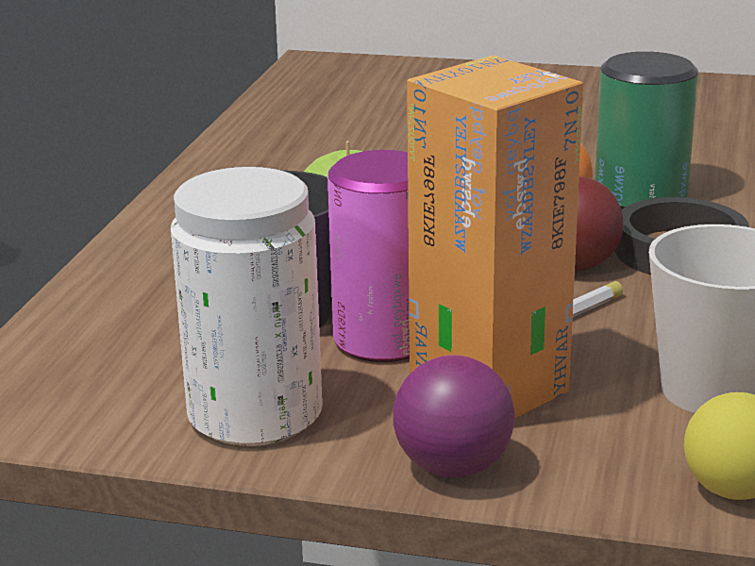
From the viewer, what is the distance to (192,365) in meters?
0.81

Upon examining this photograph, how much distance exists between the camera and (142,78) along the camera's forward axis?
144.49 inches

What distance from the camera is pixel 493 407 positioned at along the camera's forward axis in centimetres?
75.9

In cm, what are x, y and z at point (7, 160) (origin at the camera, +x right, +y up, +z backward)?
(-81.5, 26.9, -315.3)

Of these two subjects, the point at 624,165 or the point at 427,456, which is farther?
the point at 624,165

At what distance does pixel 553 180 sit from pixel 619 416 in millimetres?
151

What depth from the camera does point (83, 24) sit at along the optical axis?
4.15 meters

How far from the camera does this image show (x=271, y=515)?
78.7cm

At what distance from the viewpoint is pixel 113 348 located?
3.064 ft

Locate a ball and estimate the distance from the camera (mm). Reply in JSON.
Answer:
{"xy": [453, 416], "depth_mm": 753}

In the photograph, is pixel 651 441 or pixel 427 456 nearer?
pixel 427 456

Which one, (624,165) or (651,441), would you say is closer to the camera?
(651,441)

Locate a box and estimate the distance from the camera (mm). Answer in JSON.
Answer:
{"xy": [494, 221], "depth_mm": 776}

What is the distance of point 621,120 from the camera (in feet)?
3.58

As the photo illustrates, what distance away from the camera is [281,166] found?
122.4 cm

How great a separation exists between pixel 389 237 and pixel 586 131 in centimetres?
47.0

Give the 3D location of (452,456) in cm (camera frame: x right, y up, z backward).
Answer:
(4.0, -9.2, -75.8)

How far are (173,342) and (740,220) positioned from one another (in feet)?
1.38

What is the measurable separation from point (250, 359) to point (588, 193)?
31.3 cm
